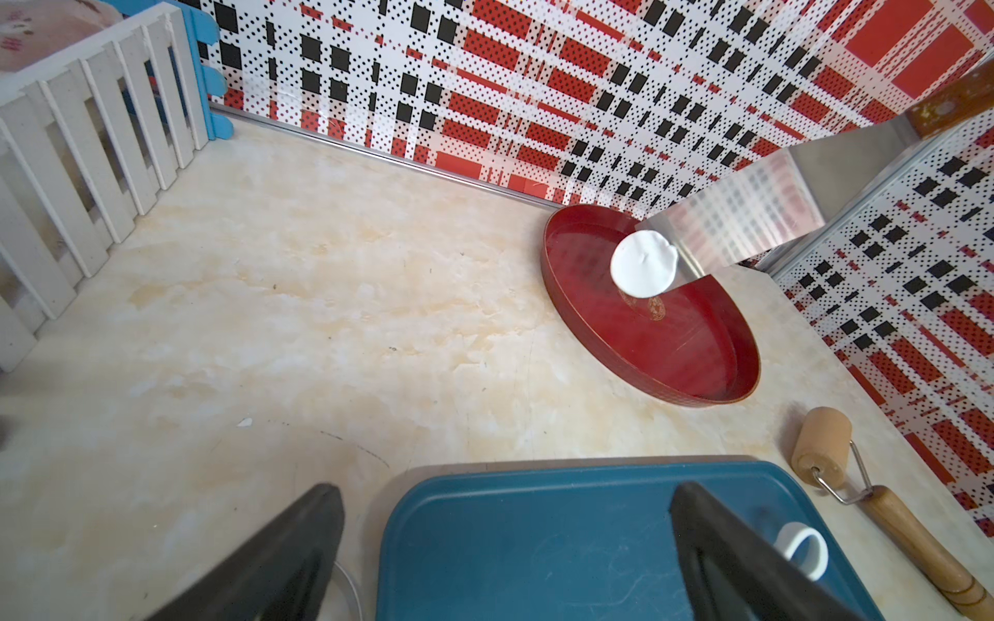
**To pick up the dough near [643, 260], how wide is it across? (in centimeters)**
I'd say 6.4 centimeters.

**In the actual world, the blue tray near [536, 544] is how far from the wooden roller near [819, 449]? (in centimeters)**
Roughly 31.7 centimeters in a straight line.

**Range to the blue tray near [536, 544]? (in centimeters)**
Roughly 21.5 centimeters from the viewpoint.

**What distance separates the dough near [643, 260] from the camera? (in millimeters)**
355 millimeters, roughly.

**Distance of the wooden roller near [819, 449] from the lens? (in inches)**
It's about 13.5 inches away.

